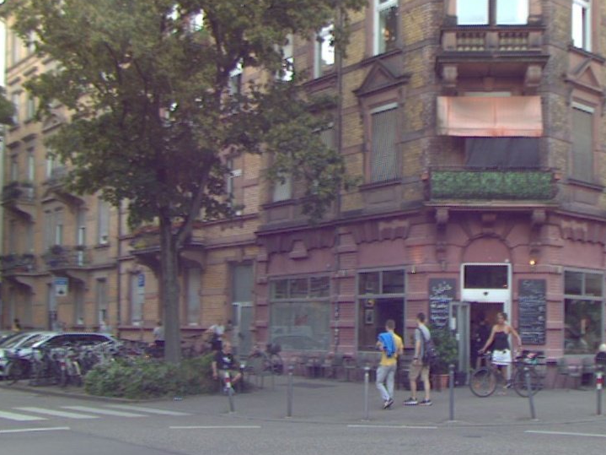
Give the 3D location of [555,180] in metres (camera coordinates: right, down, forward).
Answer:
(6.66, -1.19, 21.79)

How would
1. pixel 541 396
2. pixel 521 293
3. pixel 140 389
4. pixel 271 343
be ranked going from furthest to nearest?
pixel 271 343
pixel 521 293
pixel 140 389
pixel 541 396

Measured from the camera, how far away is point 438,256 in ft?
69.9

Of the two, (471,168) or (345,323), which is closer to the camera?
(471,168)

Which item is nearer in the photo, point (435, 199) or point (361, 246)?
point (435, 199)

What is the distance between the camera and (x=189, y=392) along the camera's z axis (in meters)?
19.6

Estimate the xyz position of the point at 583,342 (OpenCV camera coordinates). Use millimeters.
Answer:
(7695, 2997, 22157)

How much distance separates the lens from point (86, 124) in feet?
65.2

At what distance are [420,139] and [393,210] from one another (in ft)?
6.41

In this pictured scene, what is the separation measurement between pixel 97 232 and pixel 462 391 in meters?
23.8

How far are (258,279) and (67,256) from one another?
15.8m

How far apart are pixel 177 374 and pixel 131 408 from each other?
4.35 m

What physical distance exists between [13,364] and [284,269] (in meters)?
8.43

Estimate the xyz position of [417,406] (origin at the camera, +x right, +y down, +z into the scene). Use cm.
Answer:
(224, 335, 1589)

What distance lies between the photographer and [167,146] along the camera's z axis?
71.1 ft

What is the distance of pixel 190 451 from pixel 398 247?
43.8 ft

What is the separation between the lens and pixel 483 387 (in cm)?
1839

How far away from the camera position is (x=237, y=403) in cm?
1737

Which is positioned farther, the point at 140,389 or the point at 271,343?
the point at 271,343

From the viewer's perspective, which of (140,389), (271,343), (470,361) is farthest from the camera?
(271,343)

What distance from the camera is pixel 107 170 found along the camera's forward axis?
2026 centimetres

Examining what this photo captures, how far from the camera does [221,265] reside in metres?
29.3

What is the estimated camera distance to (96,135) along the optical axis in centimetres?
2255
